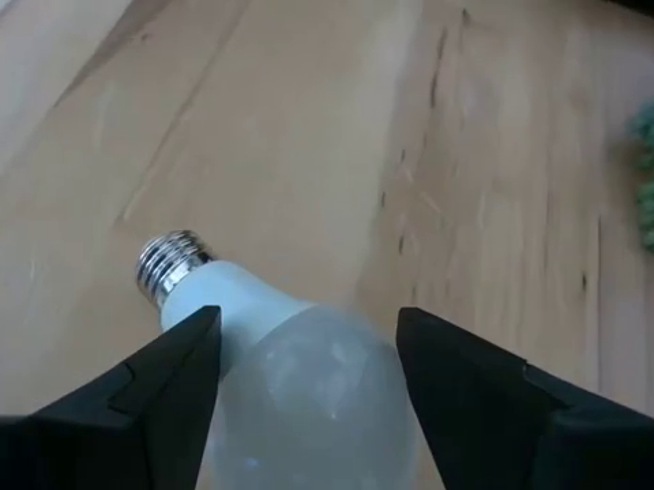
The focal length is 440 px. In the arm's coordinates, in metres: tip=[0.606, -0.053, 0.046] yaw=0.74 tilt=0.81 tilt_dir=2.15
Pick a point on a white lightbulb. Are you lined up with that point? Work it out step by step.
White lightbulb: at (294, 374)
Spot straight below the gripper: (311, 325)
Offset right in the picture ≈ -0.004 m
Offset up in the picture ≈ -0.012 m
Picture right, in the arm's axes = (cos(yaw), sin(yaw)) = (cos(0.74), sin(0.74)) = (0.738, 0.674)
Picture up, in the arm's axes = (-sin(yaw), cos(yaw)) = (-0.674, 0.738)
Move = offset right × picture right + offset up × picture up = -0.004 × (0.738, 0.674) + (-0.012) × (-0.674, 0.738) = (0.005, -0.012) m
Goal = tip + move = (0.606, -0.053) + (0.005, -0.012) = (0.611, -0.065) m
Distance to move = √(0.005² + (-0.012)²) = 0.013 m
Lined up (within 0.02 m)? 0.013 < 0.02, so yes
